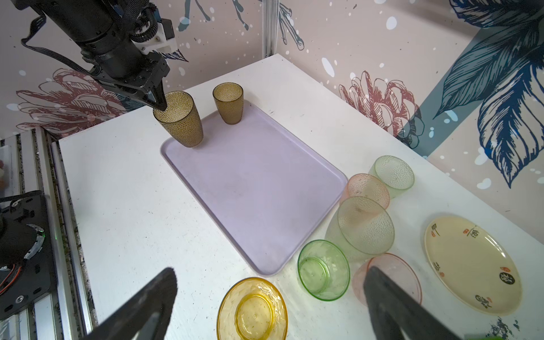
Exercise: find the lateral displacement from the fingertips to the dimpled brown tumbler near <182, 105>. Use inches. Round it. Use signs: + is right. -7
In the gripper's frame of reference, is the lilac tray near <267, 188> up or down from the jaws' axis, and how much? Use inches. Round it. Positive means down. 6
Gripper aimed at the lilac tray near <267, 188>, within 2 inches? no
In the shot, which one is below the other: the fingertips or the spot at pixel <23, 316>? the spot at pixel <23, 316>
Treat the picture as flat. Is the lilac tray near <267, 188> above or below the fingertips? above
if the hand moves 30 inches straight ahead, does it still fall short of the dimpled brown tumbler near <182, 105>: no
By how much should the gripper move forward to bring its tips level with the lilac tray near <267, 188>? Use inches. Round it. 11
